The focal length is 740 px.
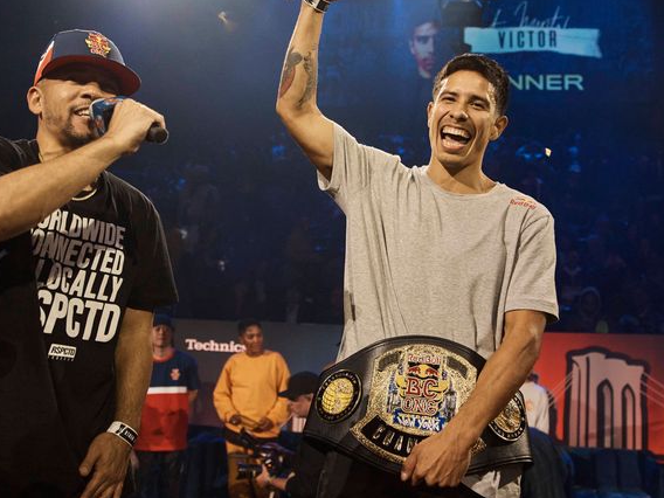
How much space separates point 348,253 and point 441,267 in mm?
249

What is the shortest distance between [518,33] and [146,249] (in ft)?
44.0

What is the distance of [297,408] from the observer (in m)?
6.85

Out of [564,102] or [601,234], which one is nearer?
[601,234]

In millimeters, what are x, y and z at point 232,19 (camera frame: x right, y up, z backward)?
(-1764, 4053, -13109)

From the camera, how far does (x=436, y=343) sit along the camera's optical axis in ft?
5.66

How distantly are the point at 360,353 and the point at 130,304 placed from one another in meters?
0.81

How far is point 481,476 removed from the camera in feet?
5.56

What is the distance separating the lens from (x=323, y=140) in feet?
6.40

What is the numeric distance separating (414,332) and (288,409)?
18.3 ft

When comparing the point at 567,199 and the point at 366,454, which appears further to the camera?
the point at 567,199

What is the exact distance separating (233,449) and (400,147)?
7.58m

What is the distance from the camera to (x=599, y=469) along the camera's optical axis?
6.68m

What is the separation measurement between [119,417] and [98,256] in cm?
46

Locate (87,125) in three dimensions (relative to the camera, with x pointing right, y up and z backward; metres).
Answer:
(-0.70, 0.35, -2.13)

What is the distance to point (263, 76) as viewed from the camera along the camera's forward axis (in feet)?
51.0

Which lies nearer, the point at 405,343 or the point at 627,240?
the point at 405,343

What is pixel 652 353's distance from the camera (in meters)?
6.97

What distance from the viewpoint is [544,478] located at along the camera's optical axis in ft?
16.8

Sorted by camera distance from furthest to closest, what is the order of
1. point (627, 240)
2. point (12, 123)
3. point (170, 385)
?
1. point (12, 123)
2. point (627, 240)
3. point (170, 385)

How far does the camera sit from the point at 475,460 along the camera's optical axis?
5.44 feet

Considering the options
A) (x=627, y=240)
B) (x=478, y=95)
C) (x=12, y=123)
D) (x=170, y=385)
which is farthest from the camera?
(x=12, y=123)

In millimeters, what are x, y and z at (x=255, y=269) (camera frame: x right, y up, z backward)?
(-1049, -280, -10175)
